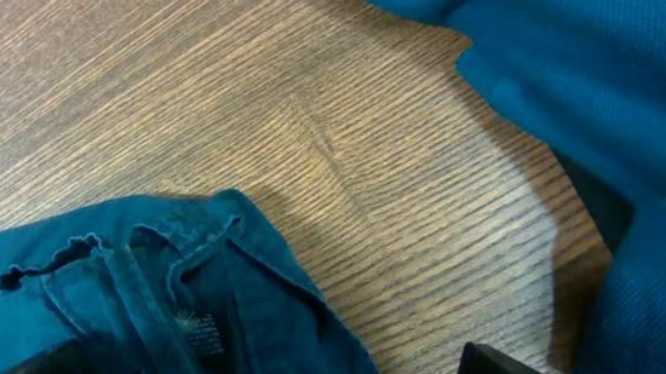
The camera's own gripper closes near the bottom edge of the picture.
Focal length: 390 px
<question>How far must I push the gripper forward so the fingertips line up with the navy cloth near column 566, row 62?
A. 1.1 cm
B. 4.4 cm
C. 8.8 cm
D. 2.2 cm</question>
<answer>B. 4.4 cm</answer>
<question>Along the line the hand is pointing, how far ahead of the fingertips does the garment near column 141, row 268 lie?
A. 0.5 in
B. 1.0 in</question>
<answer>A. 0.5 in</answer>
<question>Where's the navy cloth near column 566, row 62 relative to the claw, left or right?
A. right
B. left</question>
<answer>A. right</answer>
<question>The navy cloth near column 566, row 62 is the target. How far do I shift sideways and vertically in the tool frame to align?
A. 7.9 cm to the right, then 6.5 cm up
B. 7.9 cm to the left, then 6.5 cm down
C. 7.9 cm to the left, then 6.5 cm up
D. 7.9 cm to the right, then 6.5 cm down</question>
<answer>A. 7.9 cm to the right, then 6.5 cm up</answer>
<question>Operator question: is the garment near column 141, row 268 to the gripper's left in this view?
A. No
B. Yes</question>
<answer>B. Yes</answer>
